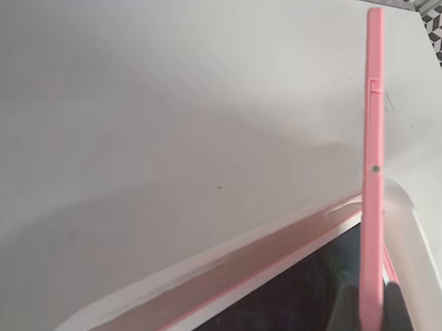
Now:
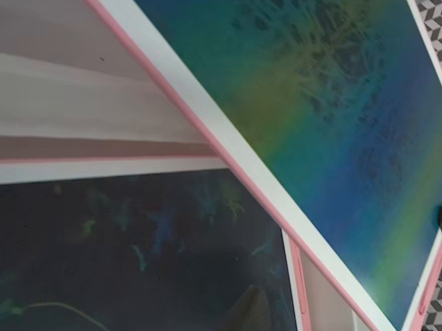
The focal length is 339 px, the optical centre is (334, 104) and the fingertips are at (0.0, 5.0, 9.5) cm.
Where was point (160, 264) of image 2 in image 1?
out of view
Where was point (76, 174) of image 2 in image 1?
[226, 305]
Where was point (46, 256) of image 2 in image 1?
out of view
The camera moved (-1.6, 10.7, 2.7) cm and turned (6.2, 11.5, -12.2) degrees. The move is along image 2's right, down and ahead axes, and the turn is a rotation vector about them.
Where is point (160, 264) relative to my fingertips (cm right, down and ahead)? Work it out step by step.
Match in image 1: out of view, so can't triangulate
Depth ≈ 22.6 cm
Right of the camera ≈ -11.7 cm
Down from the camera ≈ 10.0 cm
Offset = (right, down, depth) − fingertips = (-11.7, 10.0, 22.6) − (0.0, 5.0, 9.5) = (-11.7, 5.0, 13.1) cm
Between the fingers? no
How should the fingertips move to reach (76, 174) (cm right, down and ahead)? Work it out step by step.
Match in image 1: (226, 305)
Lens distortion: small, but non-square pixels can throw off triangulation
Depth ≈ 19.2 cm
Right of the camera ≈ -14.7 cm
Down from the camera ≈ 3.7 cm
Offset = (right, down, depth) − fingertips = (-14.7, 3.7, 19.2) − (0.0, 5.0, 9.5) = (-14.7, -1.3, 9.7) cm
Between the fingers? no
